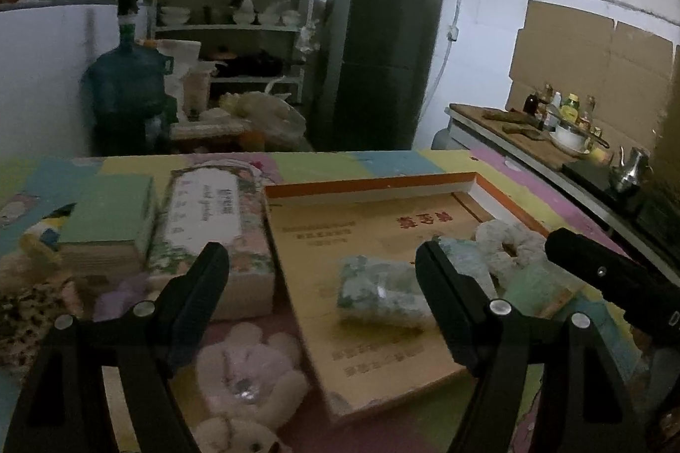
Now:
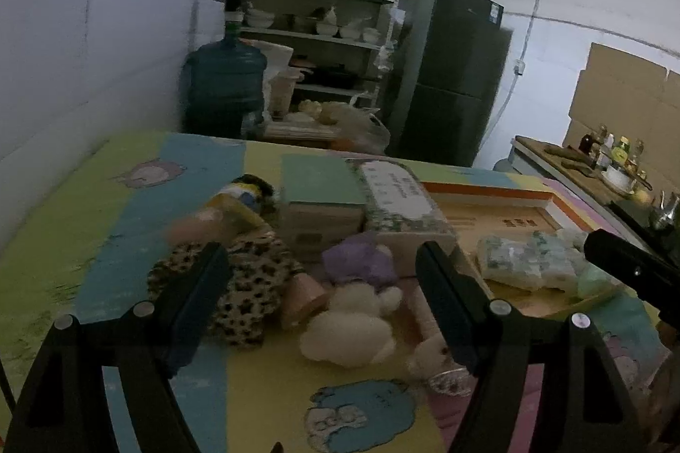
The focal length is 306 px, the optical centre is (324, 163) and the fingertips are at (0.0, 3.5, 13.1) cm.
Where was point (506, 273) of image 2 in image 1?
[369, 312]
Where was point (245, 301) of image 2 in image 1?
[21, 352]
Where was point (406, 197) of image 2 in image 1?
[207, 219]
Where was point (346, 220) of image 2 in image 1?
[123, 259]
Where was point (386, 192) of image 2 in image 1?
[185, 215]
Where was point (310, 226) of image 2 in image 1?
[92, 267]
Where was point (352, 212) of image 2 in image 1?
[123, 250]
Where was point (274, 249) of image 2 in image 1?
[48, 297]
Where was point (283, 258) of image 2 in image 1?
[46, 309]
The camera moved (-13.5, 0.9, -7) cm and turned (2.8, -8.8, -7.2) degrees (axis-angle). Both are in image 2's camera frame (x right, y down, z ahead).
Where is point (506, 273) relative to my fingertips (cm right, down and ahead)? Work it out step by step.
Match in image 1: (369, 312)
Lens distortion: too large to triangulate
Estimated depth ≈ 25.3 cm
Right of the camera ≈ 18.2 cm
Down from the camera ≈ 11.0 cm
Offset = (right, down, depth) − fingertips = (18.2, 11.0, 25.3) − (0.0, 3.5, 13.1) = (18.2, 7.5, 12.2) cm
If I closed now, would that point be between the fingertips? no
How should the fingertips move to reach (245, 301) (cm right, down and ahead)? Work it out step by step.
Match in image 1: (21, 352)
Lens distortion: too large to triangulate
Estimated depth ≈ 17.8 cm
Right of the camera ≈ -5.1 cm
Down from the camera ≈ 8.9 cm
Offset = (right, down, depth) − fingertips = (-5.1, 8.9, 17.8) − (0.0, 3.5, 13.1) = (-5.1, 5.4, 4.7) cm
If I closed now, would that point be between the fingertips? no
